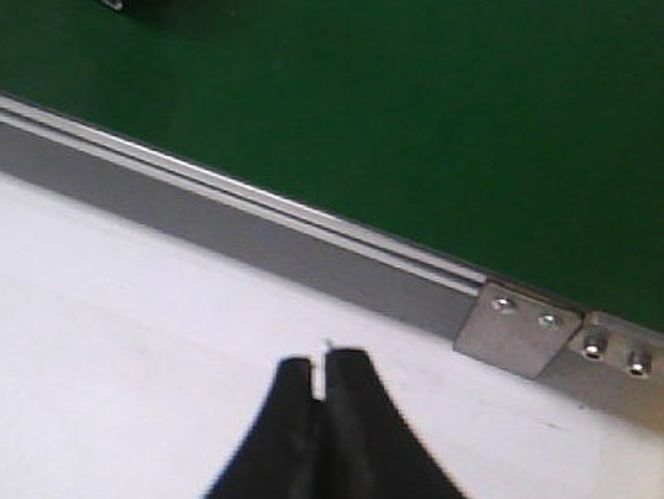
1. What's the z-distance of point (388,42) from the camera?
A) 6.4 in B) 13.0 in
B
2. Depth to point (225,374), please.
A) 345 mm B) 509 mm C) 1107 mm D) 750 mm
A
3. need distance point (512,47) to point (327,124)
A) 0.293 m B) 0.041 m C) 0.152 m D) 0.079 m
D
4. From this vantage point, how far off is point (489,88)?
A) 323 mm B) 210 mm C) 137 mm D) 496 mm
A
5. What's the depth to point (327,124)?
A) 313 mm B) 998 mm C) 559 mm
A
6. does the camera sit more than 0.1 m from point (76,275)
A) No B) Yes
B
